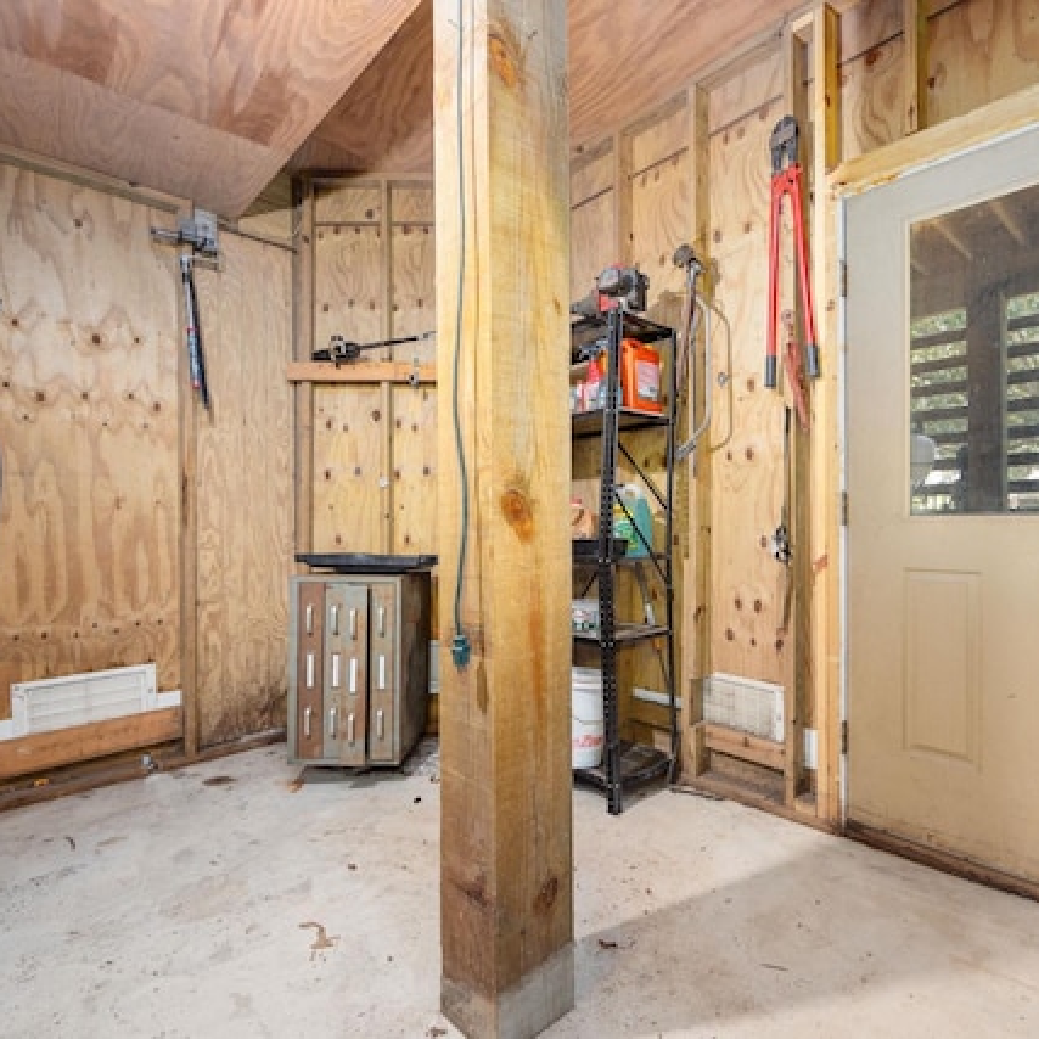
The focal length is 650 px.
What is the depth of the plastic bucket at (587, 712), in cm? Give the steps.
Edge pixels: (587, 667), (587, 770)
Actual span ≈ 38.6 cm
Span in the image = 770 - 667 = 103 px
Depth = focal length × actual span / span in the image = 650 × 38.6 / 103 = 243.6 cm
